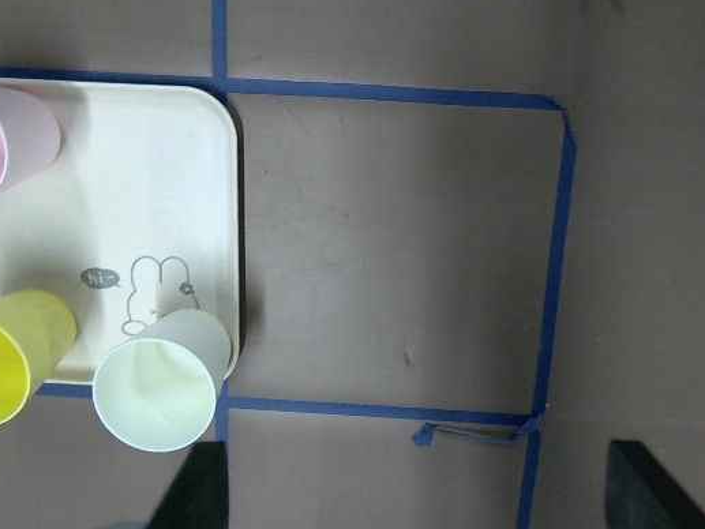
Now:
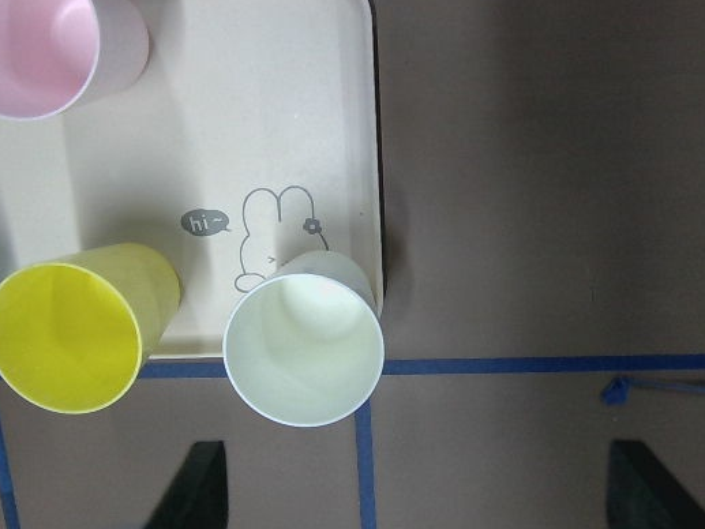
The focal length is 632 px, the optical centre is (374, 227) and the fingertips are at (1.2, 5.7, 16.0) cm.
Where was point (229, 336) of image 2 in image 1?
[99, 379]
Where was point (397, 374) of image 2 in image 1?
[251, 409]
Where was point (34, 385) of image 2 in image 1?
out of view
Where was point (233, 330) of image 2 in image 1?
[103, 374]
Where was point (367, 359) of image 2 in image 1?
[209, 403]
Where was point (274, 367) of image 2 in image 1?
[141, 401]
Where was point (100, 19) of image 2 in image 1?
[8, 142]
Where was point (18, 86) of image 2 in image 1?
out of view
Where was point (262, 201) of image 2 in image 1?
[147, 266]
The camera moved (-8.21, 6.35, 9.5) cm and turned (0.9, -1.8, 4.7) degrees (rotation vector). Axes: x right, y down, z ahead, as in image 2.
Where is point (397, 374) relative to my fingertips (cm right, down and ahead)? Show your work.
Match in image 1: (251, 409)
Lens distortion: small
Corrected for the turn = (251, 409) rotated by (-0.9, 1.8, -4.7) degrees = (287, 427)
Shift in x = 287 − 397 = -110 px
Pixels from centre = 287 − 374 = -87 px
Depth = (focal length × move right − pixels from centre × move ahead) ÷ shift = (632 × (-8.21) − (-87) × 9.5) ÷ (-110) = (-5188.72 − (-826.5)) ÷ (-110) = -4362.22 ÷ (-110) = 39.7 cm
Right of the camera = (x − centre x) × depth ÷ focal length = (397 − 374) × 39.7 ÷ 632 = 1.4 cm
Down from the camera = (y − centre y) × depth ÷ focal length = (374 − 227) × 39.7 ÷ 632 = 9.2 cm
From the fingertips = (right, down, depth) − fingertips = (1.4, 9.2, 39.7) − (1.2, 5.7, 16.0) = (0.2, 3.5, 23.7) cm
Between the fingers? no
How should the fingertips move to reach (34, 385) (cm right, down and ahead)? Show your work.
Match in image 1: out of view, so can't triangulate
Estimated depth ≈ 31.3 cm
Right of the camera = (x − centre x) × depth ÷ focal length = (34 − 374) × 31.3 ÷ 632 = -16.8 cm
Down from the camera = (y − centre y) × depth ÷ focal length = (385 − 227) × 31.3 ÷ 632 = 7.8 cm
From the fingertips = (right, down, depth) − fingertips = (-16.8, 7.8, 31.3) − (1.2, 5.7, 16.0) = (-18.0, 2.1, 15.3) cm
Between the fingers? no
